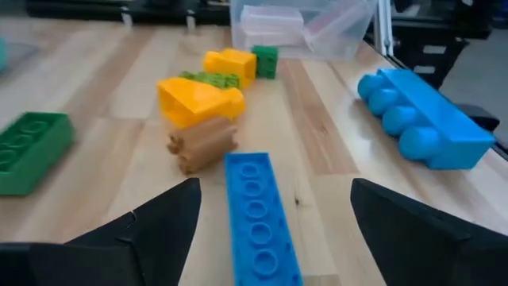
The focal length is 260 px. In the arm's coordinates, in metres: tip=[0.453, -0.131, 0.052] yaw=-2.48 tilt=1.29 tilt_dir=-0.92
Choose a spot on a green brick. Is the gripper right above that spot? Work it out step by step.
Green brick: pixel (28, 151)
Going straight down, the gripper lands at: (269, 249)
Offset right in the image ≈ -0.157 m
Offset up in the image ≈ 0.052 m
Image right, in the arm's axes = (cos(yaw), sin(yaw)) = (cos(-2.48), sin(-2.48)) = (-0.789, -0.614)
Image up, in the arm's axes = (-sin(yaw), cos(yaw)) = (0.614, -0.789)
Move = offset right · image right + offset up · image up = -0.157 · (-0.789, -0.614) + 0.052 · (0.614, -0.789) = (0.156, 0.055) m
Target = tip + move = (0.453, -0.131) + (0.156, 0.055) = (0.609, -0.076) m
Length of the move = √(0.156² + 0.055²) = 0.165 m
Lined up (within 0.02 m)? 0.165 ≥ 0.02, so no
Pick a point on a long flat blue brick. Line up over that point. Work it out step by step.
Long flat blue brick: pixel (259, 218)
Going straight down, the gripper lands at: (269, 249)
Offset right in the image ≈ -0.005 m
Offset up in the image ≈ 0.018 m
Image right, in the arm's axes = (cos(yaw), sin(yaw)) = (cos(-2.48), sin(-2.48)) = (-0.789, -0.614)
Image up, in the arm's axes = (-sin(yaw), cos(yaw)) = (0.614, -0.789)
Move = offset right · image right + offset up · image up = -0.005 · (-0.789, -0.614) + 0.018 · (0.614, -0.789) = (0.015, -0.011) m
Target = tip + move = (0.453, -0.131) + (0.015, -0.011) = (0.468, -0.142) m
Length of the move = √(0.015² + (-0.011)²) = 0.019 m
Lined up before moving (within 0.02 m)? 0.019 < 0.02, so yes
